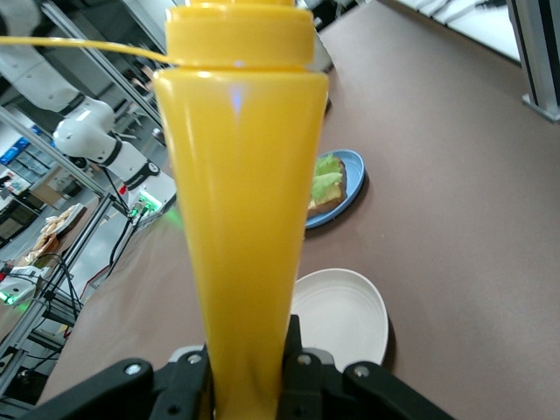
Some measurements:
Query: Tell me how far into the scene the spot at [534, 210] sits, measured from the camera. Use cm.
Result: 38.8 centimetres
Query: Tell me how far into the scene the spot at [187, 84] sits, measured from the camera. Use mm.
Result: 71 millimetres
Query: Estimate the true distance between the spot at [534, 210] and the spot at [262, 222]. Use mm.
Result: 425 millimetres
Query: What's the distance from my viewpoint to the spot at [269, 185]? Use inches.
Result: 3.1 inches
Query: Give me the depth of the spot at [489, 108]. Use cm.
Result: 54.1 centimetres
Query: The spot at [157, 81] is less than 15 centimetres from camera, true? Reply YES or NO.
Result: YES
